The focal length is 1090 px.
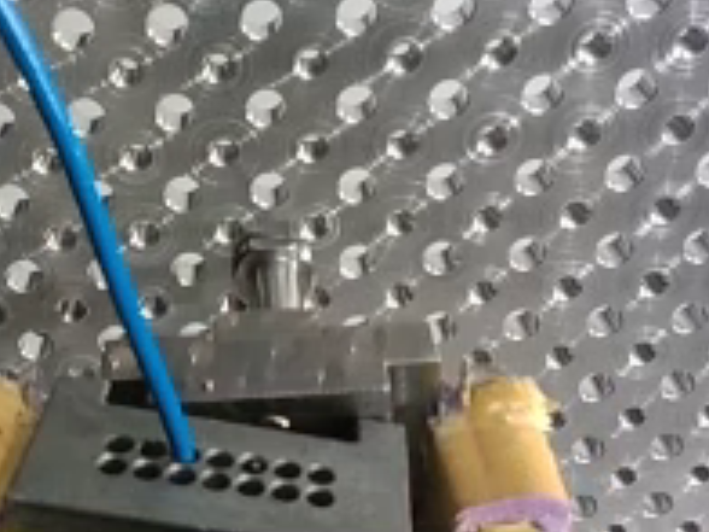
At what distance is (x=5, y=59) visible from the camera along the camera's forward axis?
238mm

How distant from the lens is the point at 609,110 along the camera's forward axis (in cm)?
25.4

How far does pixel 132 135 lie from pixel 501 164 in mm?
86

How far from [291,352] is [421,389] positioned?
0.017m

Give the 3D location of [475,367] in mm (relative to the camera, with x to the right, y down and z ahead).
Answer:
(31, 26, 289)

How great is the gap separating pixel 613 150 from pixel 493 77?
3.4cm

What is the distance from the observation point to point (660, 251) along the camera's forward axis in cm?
27.5

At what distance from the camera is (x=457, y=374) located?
0.949 ft

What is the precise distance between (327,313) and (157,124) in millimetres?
66

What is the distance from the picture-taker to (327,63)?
243 mm

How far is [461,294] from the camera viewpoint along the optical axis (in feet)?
0.909

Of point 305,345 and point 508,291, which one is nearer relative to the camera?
point 305,345

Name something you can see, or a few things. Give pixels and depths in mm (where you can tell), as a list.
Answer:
- blue cable (63, 139)
- metal holder (305, 352): 142 mm
- dark connector (207, 468): 125 mm

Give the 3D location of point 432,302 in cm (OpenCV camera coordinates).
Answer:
(1.9, 0.9, 27.8)

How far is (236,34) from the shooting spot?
238mm

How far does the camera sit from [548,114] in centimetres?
25.4

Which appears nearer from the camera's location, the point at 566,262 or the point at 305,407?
the point at 305,407

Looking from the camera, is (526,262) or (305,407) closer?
(305,407)
